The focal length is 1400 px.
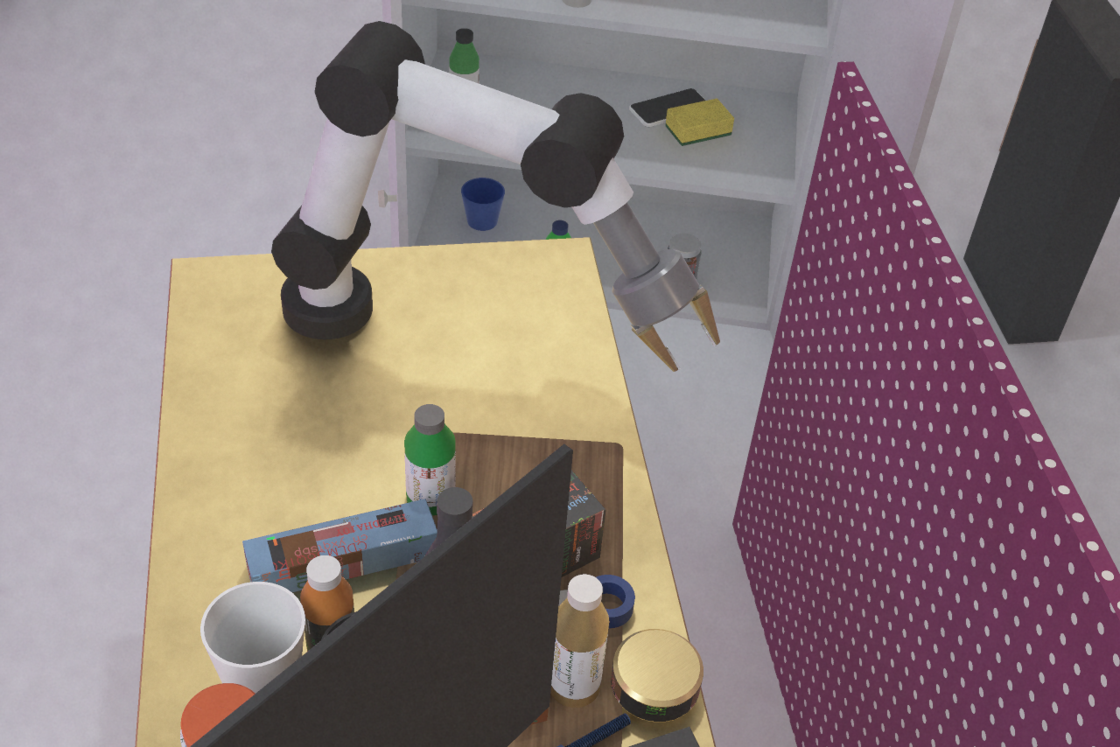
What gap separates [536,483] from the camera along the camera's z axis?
0.90 metres

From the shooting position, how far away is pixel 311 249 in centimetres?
154.1

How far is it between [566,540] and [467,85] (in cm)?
46.3

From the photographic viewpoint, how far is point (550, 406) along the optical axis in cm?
157.8

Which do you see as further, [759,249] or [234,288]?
[759,249]

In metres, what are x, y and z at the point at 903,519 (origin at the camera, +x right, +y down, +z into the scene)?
(0.382, 0.162, 1.553)

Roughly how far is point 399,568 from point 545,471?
0.55 meters

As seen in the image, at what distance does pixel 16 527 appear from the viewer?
2.21m

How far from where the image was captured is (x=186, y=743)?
3.669ft

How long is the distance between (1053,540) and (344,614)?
2.067 feet

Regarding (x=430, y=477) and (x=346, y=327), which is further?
(x=346, y=327)

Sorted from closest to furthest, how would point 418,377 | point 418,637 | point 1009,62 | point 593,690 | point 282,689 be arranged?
point 282,689 → point 418,637 → point 593,690 → point 418,377 → point 1009,62

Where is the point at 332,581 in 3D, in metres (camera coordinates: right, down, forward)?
(-0.201, 0.184, 1.234)

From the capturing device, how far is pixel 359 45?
1378 mm

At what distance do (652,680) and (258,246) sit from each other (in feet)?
5.45

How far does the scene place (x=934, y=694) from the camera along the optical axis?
149.8cm

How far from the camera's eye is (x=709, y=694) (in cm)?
206.5
